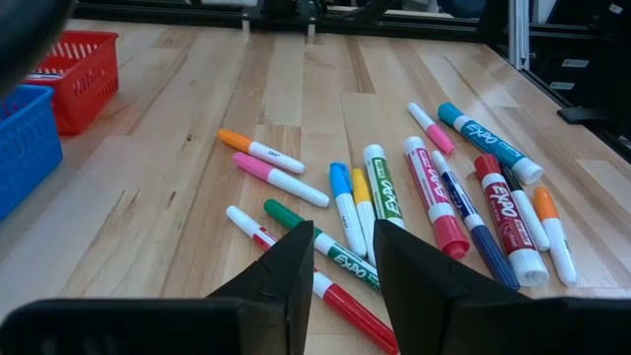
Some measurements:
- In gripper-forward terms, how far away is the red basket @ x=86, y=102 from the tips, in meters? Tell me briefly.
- About 0.193 meters along the axis.
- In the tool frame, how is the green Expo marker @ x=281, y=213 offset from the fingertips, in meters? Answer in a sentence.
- You'd move 0.035 meters to the left, 0.040 meters down and 0.099 meters forward.
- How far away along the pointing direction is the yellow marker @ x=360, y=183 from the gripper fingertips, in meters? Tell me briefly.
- 0.130 meters along the approach axis.
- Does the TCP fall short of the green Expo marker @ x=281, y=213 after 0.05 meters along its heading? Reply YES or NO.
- YES.
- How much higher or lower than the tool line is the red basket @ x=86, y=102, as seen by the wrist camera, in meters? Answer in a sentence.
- It's 0.025 meters up.
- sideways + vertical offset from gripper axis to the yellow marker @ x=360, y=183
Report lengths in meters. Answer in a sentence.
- To line the gripper up with the yellow marker @ x=360, y=183 in its own frame, it should move 0.022 meters to the right and 0.029 meters down.
